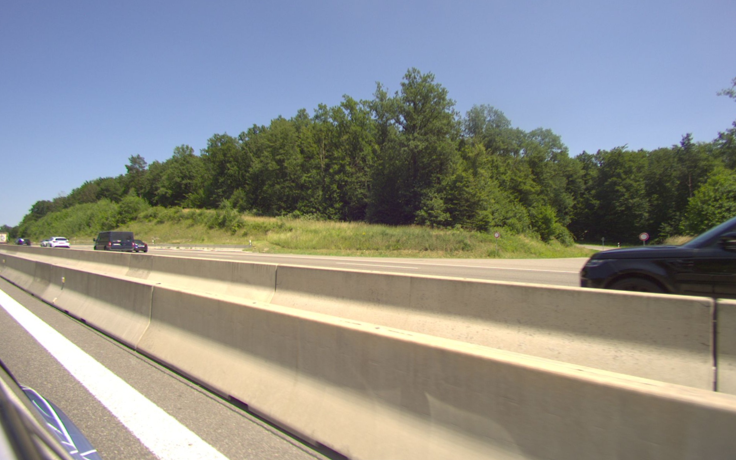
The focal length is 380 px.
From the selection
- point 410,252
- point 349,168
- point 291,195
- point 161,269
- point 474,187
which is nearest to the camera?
point 161,269

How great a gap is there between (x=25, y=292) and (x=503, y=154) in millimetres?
64263

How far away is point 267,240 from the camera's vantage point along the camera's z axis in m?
48.8

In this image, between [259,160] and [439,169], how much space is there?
128 feet

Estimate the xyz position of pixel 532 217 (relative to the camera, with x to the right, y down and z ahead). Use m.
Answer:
(24.95, -1.89, 58.78)

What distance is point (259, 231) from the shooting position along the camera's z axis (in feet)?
182

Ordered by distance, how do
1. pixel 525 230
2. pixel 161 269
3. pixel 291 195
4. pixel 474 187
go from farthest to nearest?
pixel 291 195 → pixel 525 230 → pixel 474 187 → pixel 161 269

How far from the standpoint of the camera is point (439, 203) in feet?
157

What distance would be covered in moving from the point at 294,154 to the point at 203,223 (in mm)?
21552

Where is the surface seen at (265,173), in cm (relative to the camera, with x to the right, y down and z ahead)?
(-1891, -1022, 7057)

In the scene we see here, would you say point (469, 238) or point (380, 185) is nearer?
point (469, 238)

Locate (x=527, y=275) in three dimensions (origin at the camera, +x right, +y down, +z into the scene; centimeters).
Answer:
(662, 183, 1605)

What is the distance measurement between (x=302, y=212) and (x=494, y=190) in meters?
31.9

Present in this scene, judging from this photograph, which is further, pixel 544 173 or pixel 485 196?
pixel 544 173

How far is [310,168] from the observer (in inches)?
2821

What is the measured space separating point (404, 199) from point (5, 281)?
4349 cm

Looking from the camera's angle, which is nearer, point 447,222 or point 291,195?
point 447,222

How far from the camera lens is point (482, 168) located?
157 feet

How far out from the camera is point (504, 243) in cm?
4335

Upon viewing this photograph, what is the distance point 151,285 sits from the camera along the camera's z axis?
408 inches

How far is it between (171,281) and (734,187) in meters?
43.7

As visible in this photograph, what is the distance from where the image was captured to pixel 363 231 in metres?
44.2

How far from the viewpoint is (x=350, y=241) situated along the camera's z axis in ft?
136
